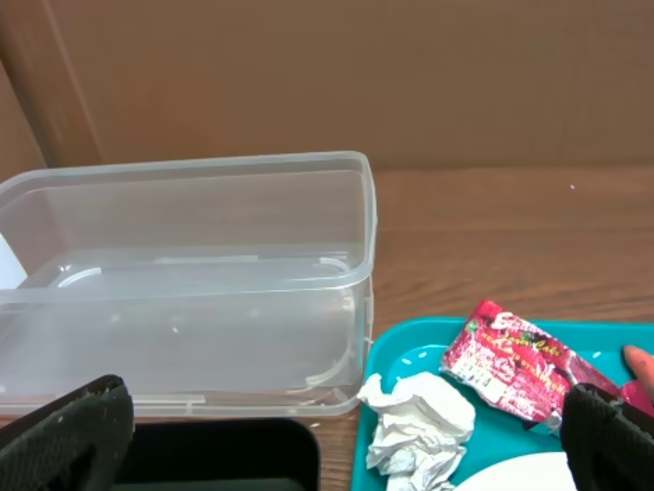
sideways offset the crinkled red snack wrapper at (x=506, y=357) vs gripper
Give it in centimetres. right 10.3
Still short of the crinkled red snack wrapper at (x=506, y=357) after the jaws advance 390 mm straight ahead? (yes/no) no
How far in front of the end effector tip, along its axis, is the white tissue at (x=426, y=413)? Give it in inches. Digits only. 4.3
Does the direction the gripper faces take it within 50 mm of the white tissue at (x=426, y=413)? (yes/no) no
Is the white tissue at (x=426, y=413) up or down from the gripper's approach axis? down
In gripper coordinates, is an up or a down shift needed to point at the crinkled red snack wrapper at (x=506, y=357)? down
